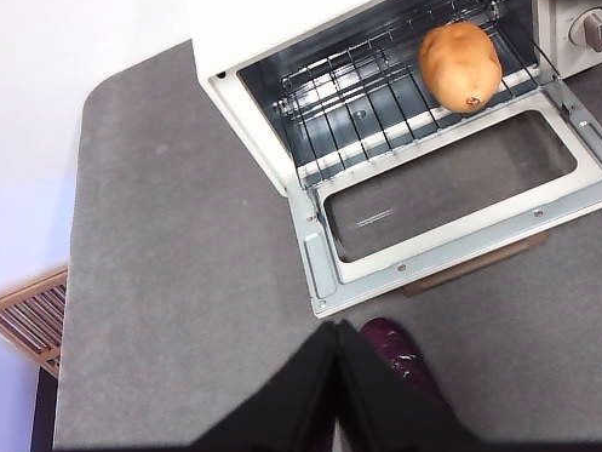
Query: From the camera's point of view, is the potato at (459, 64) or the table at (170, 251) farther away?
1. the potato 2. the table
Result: 2
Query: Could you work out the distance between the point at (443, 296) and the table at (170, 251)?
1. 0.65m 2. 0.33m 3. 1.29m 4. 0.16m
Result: 2
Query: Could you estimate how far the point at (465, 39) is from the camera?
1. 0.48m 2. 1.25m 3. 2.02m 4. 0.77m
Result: 1
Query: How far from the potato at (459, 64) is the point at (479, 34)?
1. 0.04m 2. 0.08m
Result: 1
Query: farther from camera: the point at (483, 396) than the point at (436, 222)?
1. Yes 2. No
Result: 2
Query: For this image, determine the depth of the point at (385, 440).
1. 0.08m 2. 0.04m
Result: 1
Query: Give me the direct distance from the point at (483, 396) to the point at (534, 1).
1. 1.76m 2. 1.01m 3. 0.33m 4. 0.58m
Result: 3
